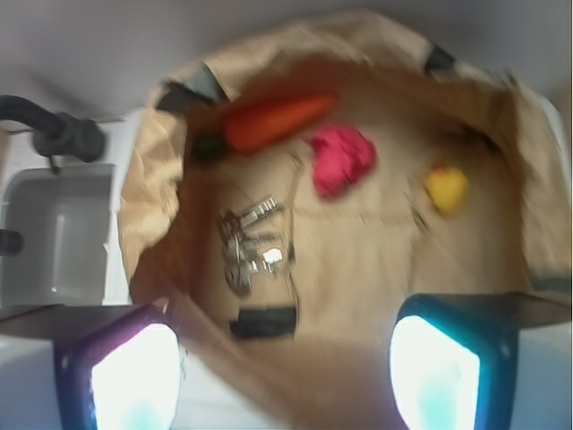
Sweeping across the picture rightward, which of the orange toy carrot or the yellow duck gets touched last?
The yellow duck
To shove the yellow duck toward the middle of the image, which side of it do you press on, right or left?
Right
